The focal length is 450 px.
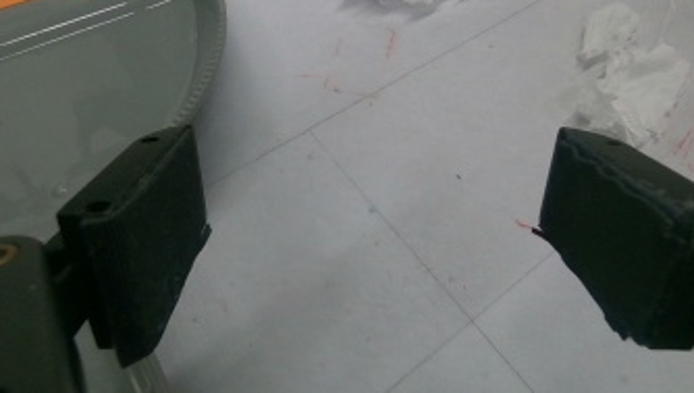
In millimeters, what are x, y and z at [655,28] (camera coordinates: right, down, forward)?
(147, -80, 213)

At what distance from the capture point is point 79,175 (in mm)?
165

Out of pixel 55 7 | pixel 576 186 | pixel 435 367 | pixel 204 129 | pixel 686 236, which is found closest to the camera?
pixel 686 236

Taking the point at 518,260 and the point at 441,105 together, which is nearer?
the point at 518,260

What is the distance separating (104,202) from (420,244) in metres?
0.11

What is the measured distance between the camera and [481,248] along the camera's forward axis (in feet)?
0.52

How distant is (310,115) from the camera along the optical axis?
18.3cm

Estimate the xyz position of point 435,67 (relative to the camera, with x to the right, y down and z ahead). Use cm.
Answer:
(3.9, -5.7, 19.8)

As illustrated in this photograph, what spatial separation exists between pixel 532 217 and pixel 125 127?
15.9cm

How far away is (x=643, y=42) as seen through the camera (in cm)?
20.9

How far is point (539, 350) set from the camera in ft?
0.46

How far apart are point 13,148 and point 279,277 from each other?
0.379 ft

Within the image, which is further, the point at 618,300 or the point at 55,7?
the point at 55,7

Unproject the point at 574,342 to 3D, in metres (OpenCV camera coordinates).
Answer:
(0.072, 0.046, 0.142)

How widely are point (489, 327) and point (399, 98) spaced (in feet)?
0.32

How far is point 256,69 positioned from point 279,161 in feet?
0.16

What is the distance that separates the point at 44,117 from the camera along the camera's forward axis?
17.7cm

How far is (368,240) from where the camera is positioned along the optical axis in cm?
15.8

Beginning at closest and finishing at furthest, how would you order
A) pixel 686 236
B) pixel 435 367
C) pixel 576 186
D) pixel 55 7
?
1. pixel 686 236
2. pixel 576 186
3. pixel 435 367
4. pixel 55 7

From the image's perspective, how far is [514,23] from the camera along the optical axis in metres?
0.21

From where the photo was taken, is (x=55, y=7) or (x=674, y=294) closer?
(x=674, y=294)

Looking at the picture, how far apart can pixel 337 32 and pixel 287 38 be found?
0.075ft

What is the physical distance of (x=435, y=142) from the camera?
178mm
